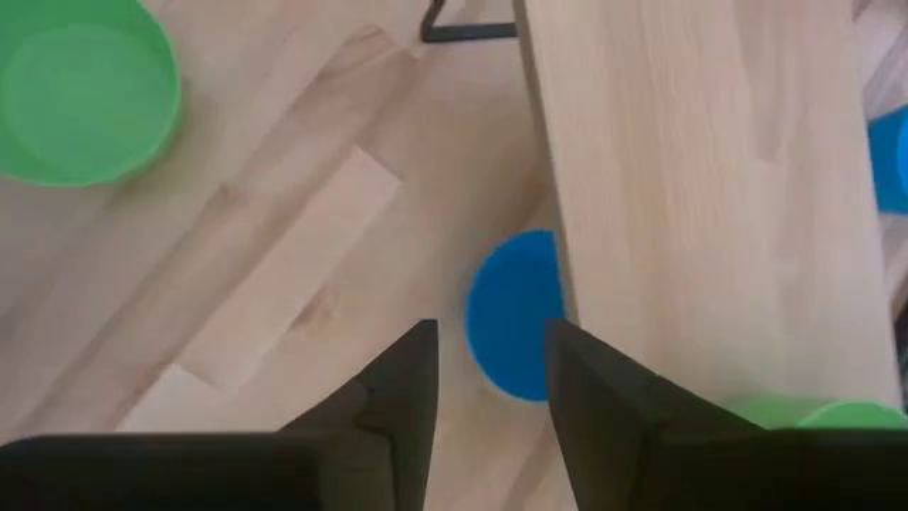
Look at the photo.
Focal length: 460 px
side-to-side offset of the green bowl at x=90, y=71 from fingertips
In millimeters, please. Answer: 234 mm to the left
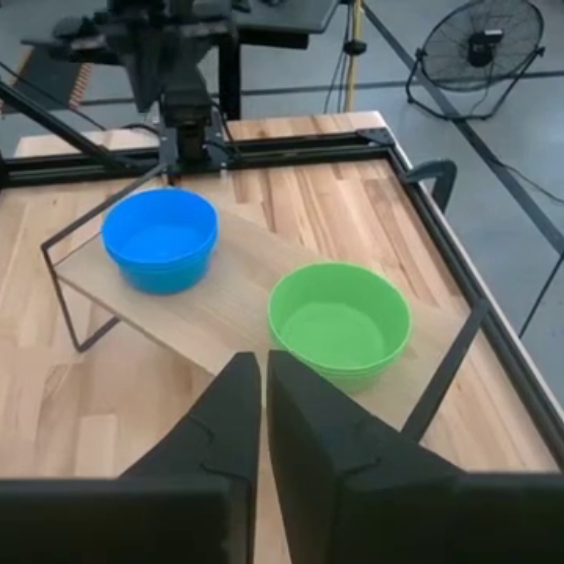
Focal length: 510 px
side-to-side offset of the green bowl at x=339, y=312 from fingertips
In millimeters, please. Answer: 105 mm to the right
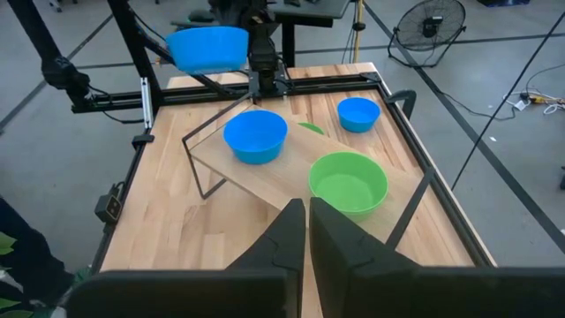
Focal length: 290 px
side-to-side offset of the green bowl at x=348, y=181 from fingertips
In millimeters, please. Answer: 101 mm to the right
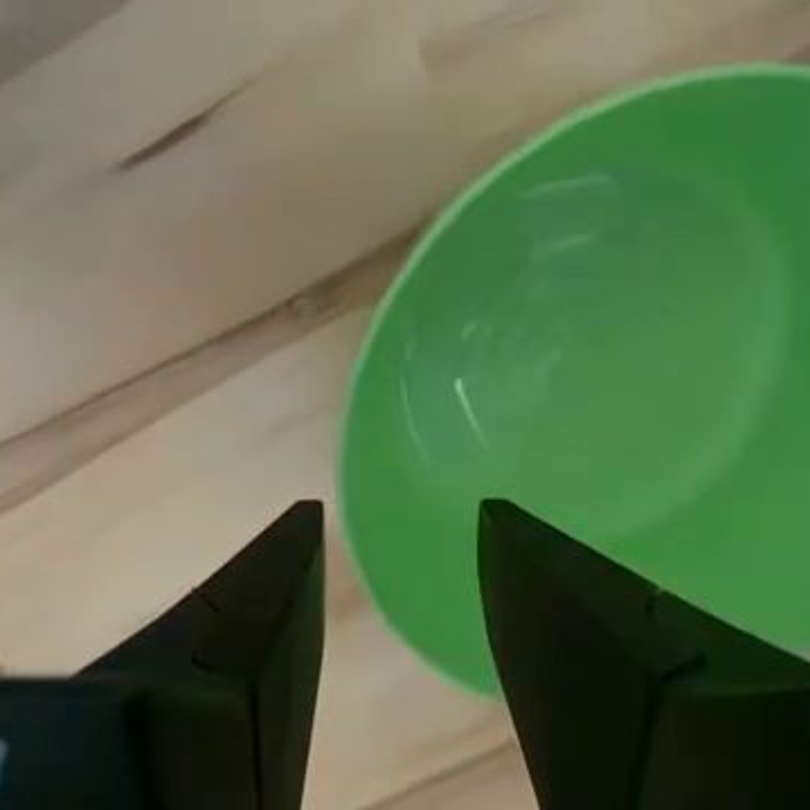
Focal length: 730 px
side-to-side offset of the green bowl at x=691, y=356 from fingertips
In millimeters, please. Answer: 67 mm to the right
